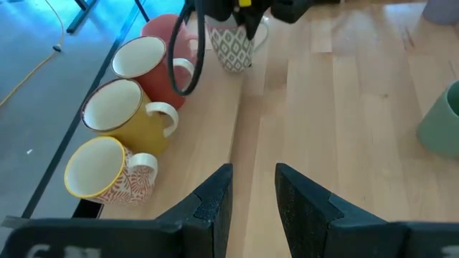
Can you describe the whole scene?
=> Several colourful mugs, some lying on their sides, are grouped along the left side of a light wooden tabletop. A green cup-like object is at the right edge, and black gripper fingers reach in from the bottom. Another black mechanical part with a looped cable is visible at the top.
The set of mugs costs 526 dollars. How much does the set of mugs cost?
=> The set of mugs costs 526 dollars.
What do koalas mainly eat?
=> Koalas mainly eat eucalyptus leaves.
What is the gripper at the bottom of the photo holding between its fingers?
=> Nothing
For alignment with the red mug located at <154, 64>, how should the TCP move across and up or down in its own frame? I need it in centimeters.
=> Left 12.9cm and up 3.0cm.
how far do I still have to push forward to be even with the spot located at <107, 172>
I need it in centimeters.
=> 17.1cm.
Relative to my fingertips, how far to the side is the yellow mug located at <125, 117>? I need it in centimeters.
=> Left 15.3cm.
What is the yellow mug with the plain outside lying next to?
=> A red mug and a patterned mug
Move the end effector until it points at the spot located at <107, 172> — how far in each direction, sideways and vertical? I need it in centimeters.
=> Left 17.4cm and down 9.9cm.
